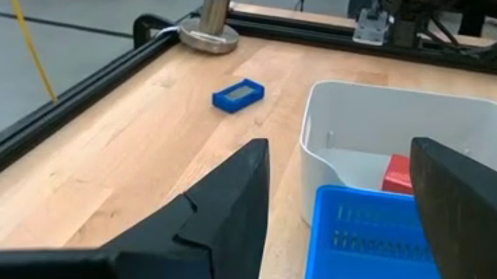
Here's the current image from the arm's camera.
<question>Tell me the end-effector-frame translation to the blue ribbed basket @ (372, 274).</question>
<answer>right by 5 centimeters, down by 20 centimeters, forward by 16 centimeters</answer>
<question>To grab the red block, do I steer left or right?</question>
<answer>right</answer>
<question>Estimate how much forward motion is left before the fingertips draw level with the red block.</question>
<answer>approximately 25 centimeters</answer>
